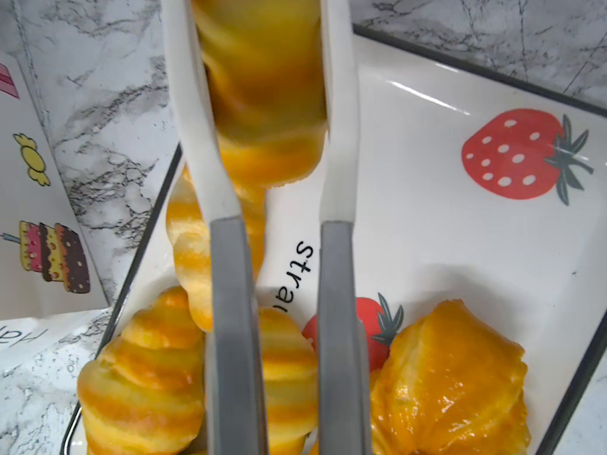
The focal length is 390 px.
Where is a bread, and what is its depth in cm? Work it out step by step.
Pixel: (140, 395)
Opposite edges: (90, 362), (187, 444)
Size in the image = √((187 - 90)² + (444 - 362)²) = 127 px
Real size ≈ 7.6 cm
Distance = focal length × real size / size in the image = 390 × 7.6 / 127 = 23.3 cm
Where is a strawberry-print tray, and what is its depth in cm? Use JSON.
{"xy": [514, 190], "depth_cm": 21.9}
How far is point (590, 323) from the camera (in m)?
0.20
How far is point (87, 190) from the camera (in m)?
0.30
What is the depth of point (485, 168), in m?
0.22
